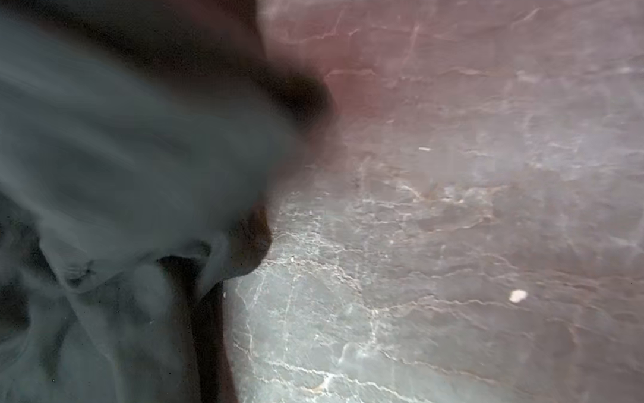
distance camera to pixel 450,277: 245 millimeters
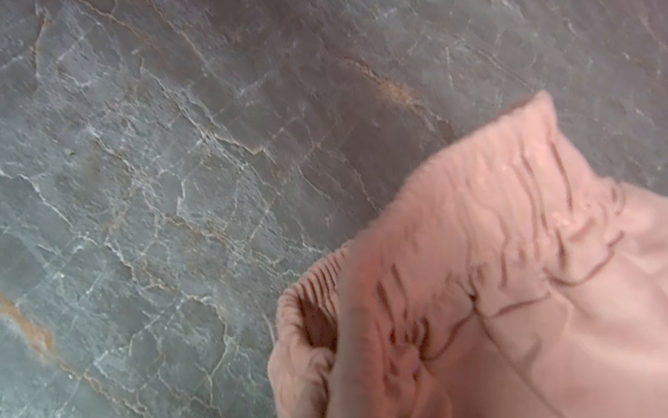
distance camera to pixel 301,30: 191 millimeters
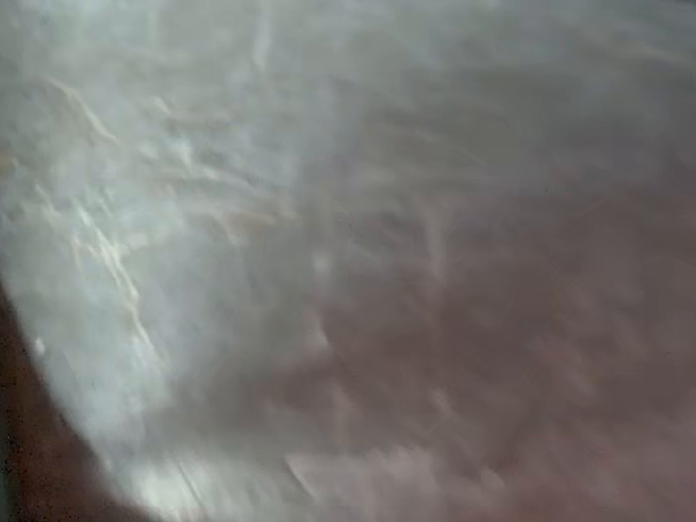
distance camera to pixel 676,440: 101 millimeters
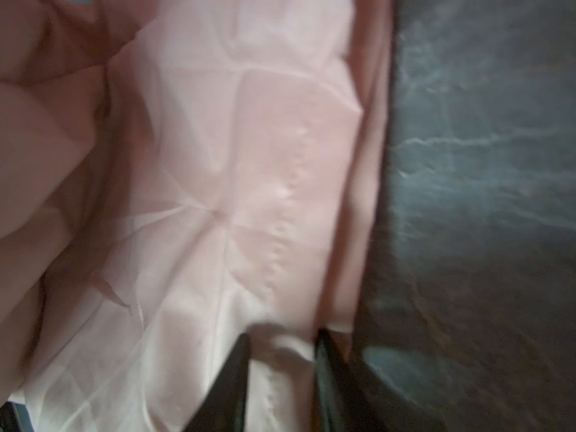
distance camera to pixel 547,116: 70 millimeters
